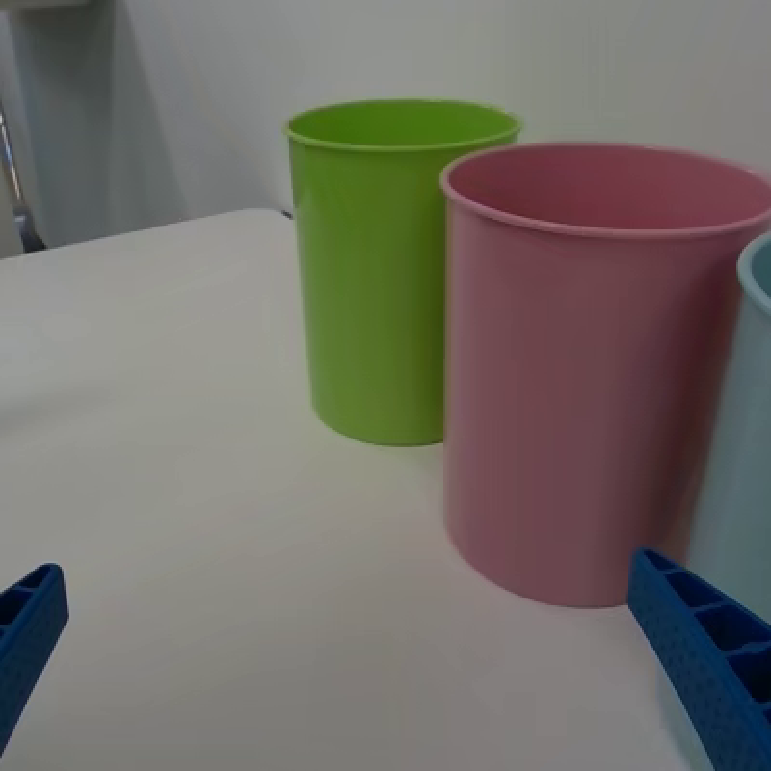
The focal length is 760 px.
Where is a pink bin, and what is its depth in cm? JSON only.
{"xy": [592, 369], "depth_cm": 34.3}
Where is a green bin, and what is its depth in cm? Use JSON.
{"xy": [394, 266], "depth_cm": 48.7}
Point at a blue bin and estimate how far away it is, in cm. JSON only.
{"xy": [766, 417], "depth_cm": 25.5}
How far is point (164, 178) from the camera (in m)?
1.512
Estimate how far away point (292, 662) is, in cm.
39.4
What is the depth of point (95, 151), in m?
1.942
